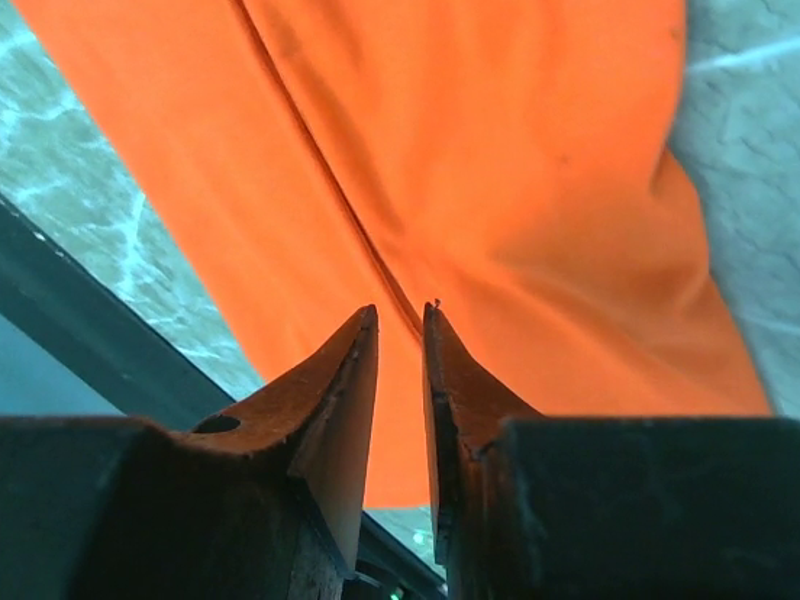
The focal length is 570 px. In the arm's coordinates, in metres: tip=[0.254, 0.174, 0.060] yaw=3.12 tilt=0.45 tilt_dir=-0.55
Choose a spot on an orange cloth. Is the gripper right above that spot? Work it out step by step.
Orange cloth: pixel (396, 106)
Where the gripper would land: (461, 221)
Gap right in the picture ≈ -0.021 m
Gap up in the picture ≈ 0.036 m
Picture right, in the arm's axes = (cos(yaw), sin(yaw)) = (cos(3.12), sin(3.12)) = (-1.000, 0.022)
Picture up, in the arm's axes = (-sin(yaw), cos(yaw)) = (-0.022, -1.000)
Move = gap right × picture right + gap up × picture up = -0.021 × (-1.000, 0.022) + 0.036 × (-0.022, -1.000) = (0.020, -0.036) m
New position = tip + move = (0.254, 0.174) + (0.020, -0.036) = (0.274, 0.138) m
Distance to move = √(0.020² + (-0.036)²) = 0.041 m
Lined up (within 0.02 m)? 0.041 ≥ 0.02, so no
